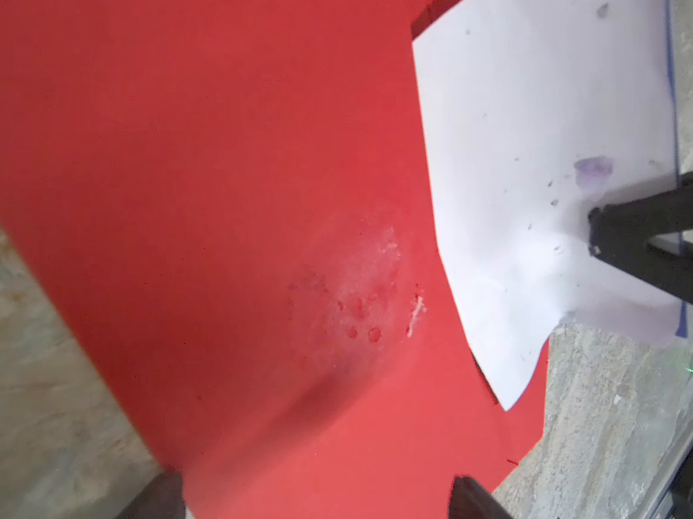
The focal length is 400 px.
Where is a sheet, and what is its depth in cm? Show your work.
Position in the image: (543, 62)
Edge pixels: (427, 154), (675, 145)
Span in the image = sqrt((675 - 427)**2 + (154 - 145)**2) = 248 px
True span ~ 7.0 cm
Depth = focal length * true span / span in the image = 400 * 7.0 / 248 = 11.3 cm
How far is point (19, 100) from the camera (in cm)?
6.9
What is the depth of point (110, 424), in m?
0.087
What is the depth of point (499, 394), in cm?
15.4
